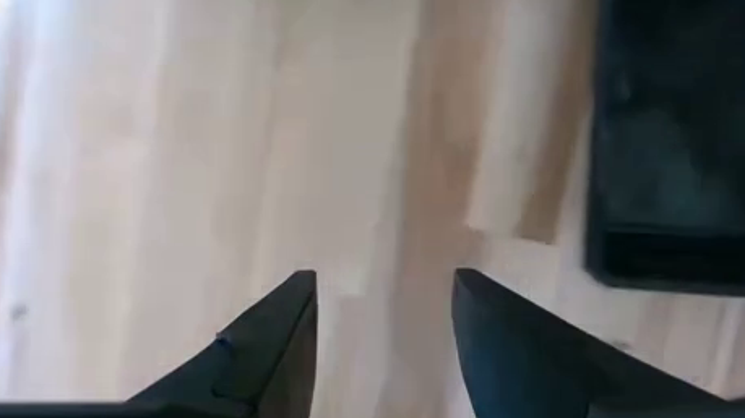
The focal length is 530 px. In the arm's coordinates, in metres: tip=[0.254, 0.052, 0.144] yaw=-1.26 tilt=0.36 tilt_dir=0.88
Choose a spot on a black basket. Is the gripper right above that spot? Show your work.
Black basket: pixel (723, 211)
Spot straight below the gripper: (428, 228)
Error right in the picture ≈ 0.135 m
Error up in the picture ≈ 0.009 m
Picture right, in the arm's axes = (cos(yaw), sin(yaw)) = (cos(-1.26), sin(-1.26)) = (0.306, -0.952)
Picture up, in the arm's axes = (-sin(yaw), cos(yaw)) = (0.952, 0.306)
Move = error right × picture right + error up × picture up = 0.135 × (0.306, -0.952) + 0.009 × (0.952, 0.306) = (0.050, -0.126) m
New position = tip + move = (0.254, 0.052) + (0.050, -0.126) = (0.304, -0.074) m
Distance to move = √(0.050² + (-0.126)²) = 0.136 m
Lined up (within 0.02 m)? 0.136 ≥ 0.02, so no
